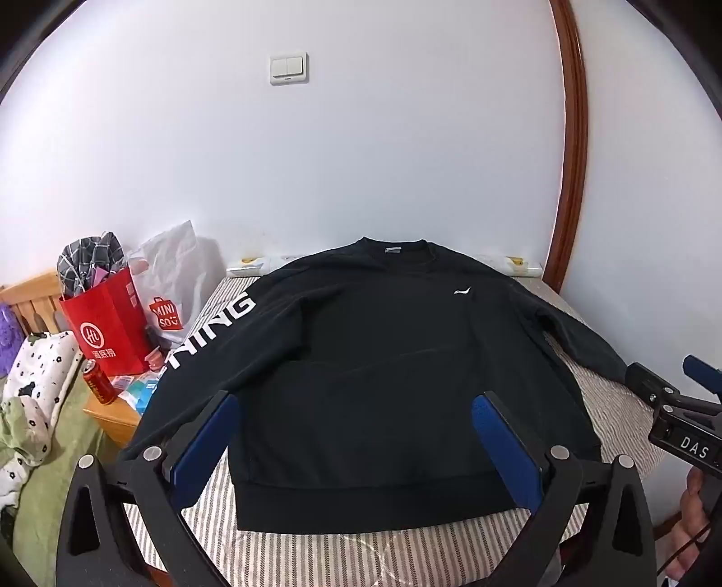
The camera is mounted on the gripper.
Input: depth from camera for the surface at column 490, row 102
In inches, please. No need to be exact.
Output: It's roughly 20 inches from the lens.
Input: Need depth of the surface at column 487, row 310 from the camera. In inches, please. No need to be exact.
Output: Close to 21 inches.
Input: Work out how far the surface at column 574, row 226 is from the camera's viewpoint. In inches, please. No need to be exact.
Output: Depth: 25 inches.
Input: Which lies at a shorter distance from the camera: the surface at column 257, row 210 or the surface at column 460, row 376?
Output: Pretty sure it's the surface at column 460, row 376.
Input: depth of the surface at column 289, row 247
In inches, please. No need to be exact.
Output: That's 27 inches.
Input: What's the z-distance of the surface at column 364, row 176 from the camera? In inches, please. No need to be exact.
Output: About 24 inches from the camera.
Input: What's the as-the-crow-flies distance from the surface at column 257, row 210 to the surface at column 289, row 247? In inches, please. No need to be exact.
Output: Around 5 inches.
